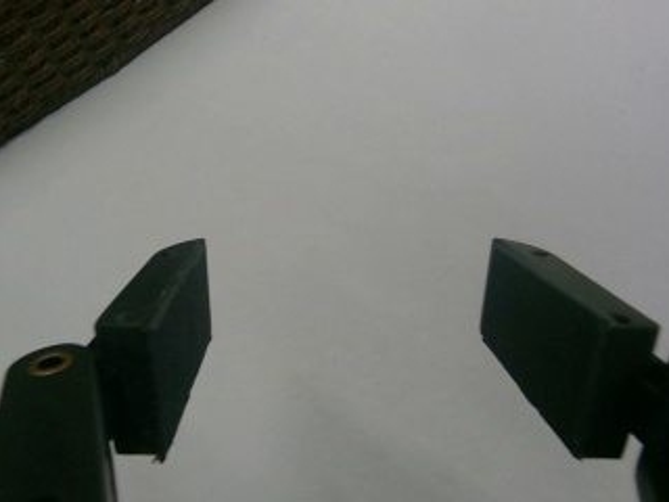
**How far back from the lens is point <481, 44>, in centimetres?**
30.3 centimetres

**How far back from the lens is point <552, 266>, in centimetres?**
8.7 centimetres

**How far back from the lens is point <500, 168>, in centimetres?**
24.2 centimetres

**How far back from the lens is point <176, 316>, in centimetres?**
7.7 centimetres

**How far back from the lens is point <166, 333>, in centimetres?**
7.2 centimetres

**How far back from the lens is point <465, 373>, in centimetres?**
18.4 centimetres

